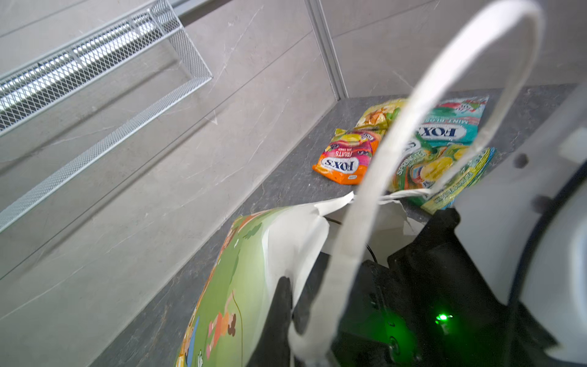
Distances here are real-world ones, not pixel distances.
straight-line distance pixel (x=271, y=61) to pixel (x=335, y=89): 0.29m.
pixel (x=350, y=165) distance from viewpoint: 0.46m.
nearer to lens (pixel (x=335, y=89) / pixel (x=55, y=261)): Pixel (x=55, y=261).
pixel (x=56, y=46) depth: 0.35m.
pixel (x=350, y=165) to pixel (x=56, y=46) straight line: 0.57m.
pixel (x=358, y=85) depth: 0.74m.
pixel (x=177, y=260) depth from viewpoint: 0.53m.
pixel (x=271, y=61) observed depth: 0.60m.
